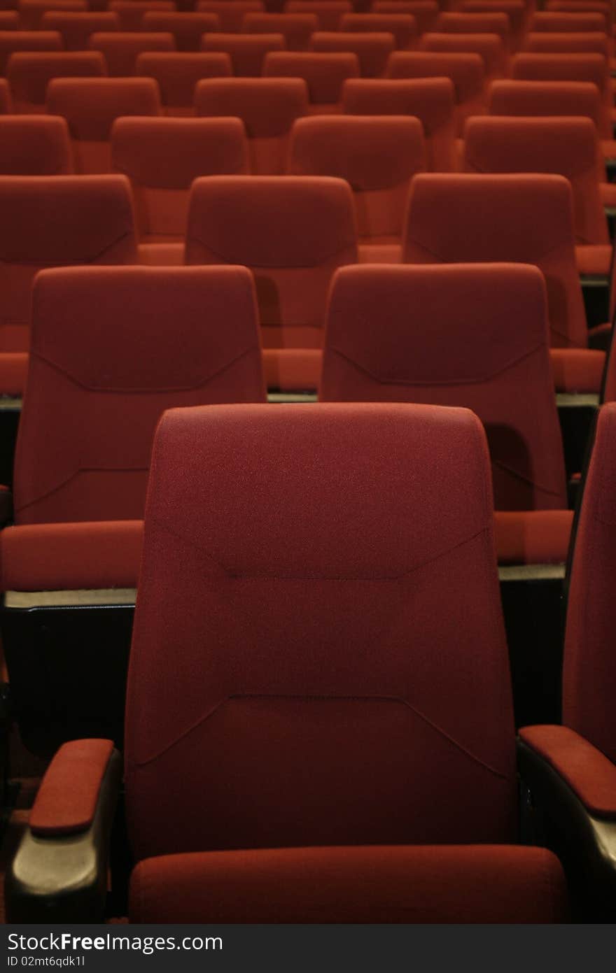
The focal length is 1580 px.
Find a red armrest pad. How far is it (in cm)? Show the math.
Pixel: (71, 788)
Opposite edges: (45, 836), (97, 739)
Apparent size = sqrt((97 - 45)^2 + (836 - 739)^2) = 110 px
True size: about 13.5 cm
Depth = focal length * true size / apparent size = 1580 * 13.5 / 110 = 193.9 cm
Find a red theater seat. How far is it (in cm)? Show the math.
Pixel: (456, 363)
Opposite edges: (343, 270), (565, 477)
Apparent size = sqrt((565 - 343)^2 + (477 - 270)^2) = 304 px
True size: about 57.6 cm
Depth = focal length * true size / apparent size = 1580 * 57.6 / 304 = 299.4 cm
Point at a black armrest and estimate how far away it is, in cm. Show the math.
Pixel: (67, 839)
Opposite edges: (44, 920), (96, 739)
Apparent size = sqrt((96 - 44)^2 + (920 - 739)^2) = 188 px
True size: about 22.2 cm
Depth = focal length * true size / apparent size = 1580 * 22.2 / 188 = 186.6 cm
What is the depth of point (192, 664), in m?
2.092
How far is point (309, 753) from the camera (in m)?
2.109
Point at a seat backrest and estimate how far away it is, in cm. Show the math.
Pixel: (319, 632)
Opposite edges: (311, 843), (327, 407)
Apparent size = sqrt((327 - 311)^2 + (843 - 407)^2) = 436 px
True size: about 58.1 cm
Depth = focal length * true size / apparent size = 1580 * 58.1 / 436 = 210.5 cm
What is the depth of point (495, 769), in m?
2.095
